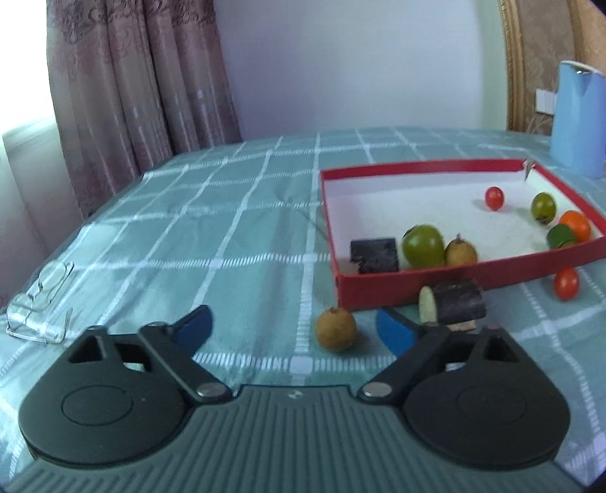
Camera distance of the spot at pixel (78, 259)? Around 29 centimeters.
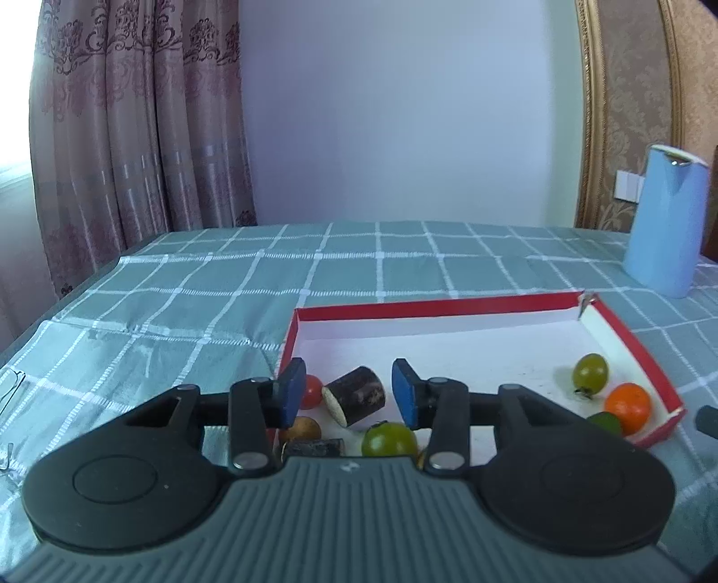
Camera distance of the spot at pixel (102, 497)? Around 4 centimeters.
